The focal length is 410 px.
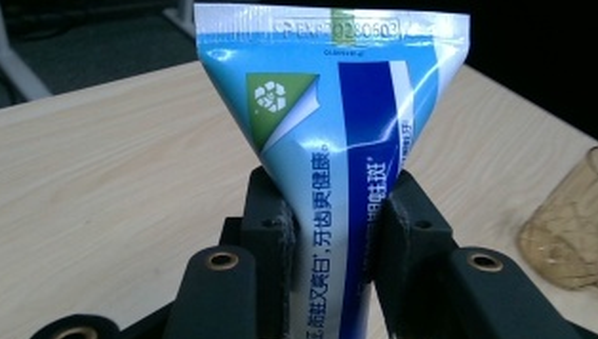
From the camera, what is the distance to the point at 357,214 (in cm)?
8.6

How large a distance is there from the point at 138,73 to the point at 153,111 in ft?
4.120

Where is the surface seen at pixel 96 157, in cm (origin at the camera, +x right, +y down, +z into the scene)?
(-16.1, -1.0, 32.4)

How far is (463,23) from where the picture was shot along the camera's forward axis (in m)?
0.092

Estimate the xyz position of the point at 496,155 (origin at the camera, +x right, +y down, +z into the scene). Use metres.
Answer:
(0.225, -0.017, 0.475)

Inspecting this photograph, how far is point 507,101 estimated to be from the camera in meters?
0.580

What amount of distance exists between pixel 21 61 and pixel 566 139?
1.513m

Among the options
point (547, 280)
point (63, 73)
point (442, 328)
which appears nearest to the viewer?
point (442, 328)

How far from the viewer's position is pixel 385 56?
3.42 inches

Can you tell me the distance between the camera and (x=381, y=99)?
85 mm

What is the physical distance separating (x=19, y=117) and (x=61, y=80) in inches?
47.90

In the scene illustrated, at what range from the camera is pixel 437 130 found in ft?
1.575

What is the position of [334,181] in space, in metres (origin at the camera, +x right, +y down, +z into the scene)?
(0.007, 0.002, 0.084)

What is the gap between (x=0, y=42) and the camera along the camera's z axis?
1.314 meters

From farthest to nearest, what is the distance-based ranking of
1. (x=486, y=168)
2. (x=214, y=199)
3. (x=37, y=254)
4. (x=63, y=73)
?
(x=63, y=73) → (x=486, y=168) → (x=214, y=199) → (x=37, y=254)

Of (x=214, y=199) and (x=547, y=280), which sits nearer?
(x=214, y=199)

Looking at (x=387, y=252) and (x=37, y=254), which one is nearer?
(x=387, y=252)

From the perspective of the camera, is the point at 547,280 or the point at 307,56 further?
the point at 547,280

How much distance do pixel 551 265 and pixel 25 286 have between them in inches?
15.20

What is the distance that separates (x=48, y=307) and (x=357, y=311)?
0.216 metres

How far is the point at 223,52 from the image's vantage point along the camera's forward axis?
0.082 metres

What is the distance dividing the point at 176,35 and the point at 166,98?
1.524 metres

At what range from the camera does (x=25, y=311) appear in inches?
9.05
